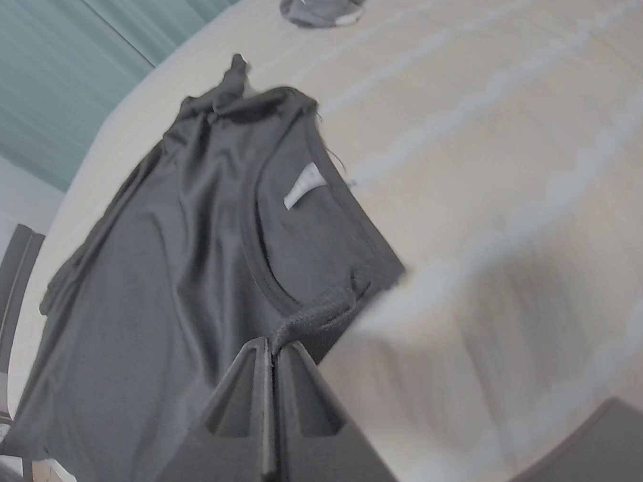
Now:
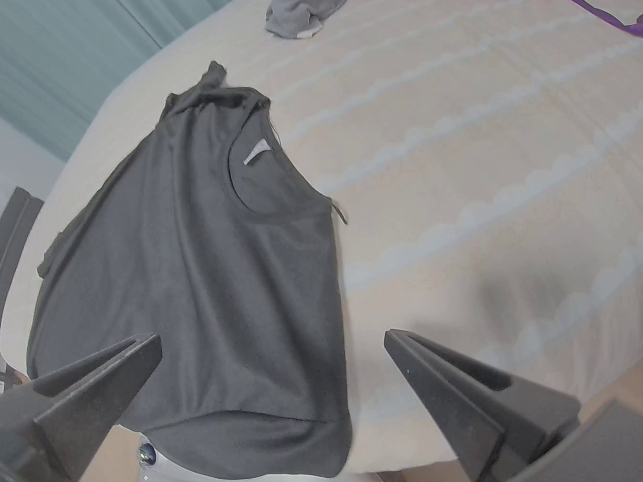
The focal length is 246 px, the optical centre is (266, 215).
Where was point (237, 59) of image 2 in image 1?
[255, 59]
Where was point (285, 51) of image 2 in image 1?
[324, 42]
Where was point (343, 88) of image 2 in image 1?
[445, 82]
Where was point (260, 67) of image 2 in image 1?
[295, 63]
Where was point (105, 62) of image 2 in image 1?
[98, 88]
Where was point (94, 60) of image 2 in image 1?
[86, 87]
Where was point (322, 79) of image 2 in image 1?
[404, 70]
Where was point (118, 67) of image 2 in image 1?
[112, 92]
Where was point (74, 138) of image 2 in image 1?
[73, 170]
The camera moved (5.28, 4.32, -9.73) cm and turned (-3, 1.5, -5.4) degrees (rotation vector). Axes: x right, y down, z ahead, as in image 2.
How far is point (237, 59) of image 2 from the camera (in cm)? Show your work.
Match in image 1: (255, 59)
Lens distortion: too large to triangulate
Estimated depth ≈ 41.3 cm
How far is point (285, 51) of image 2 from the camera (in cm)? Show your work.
Match in image 1: (324, 42)
Lens distortion: too large to triangulate
Estimated depth ≈ 33.6 cm
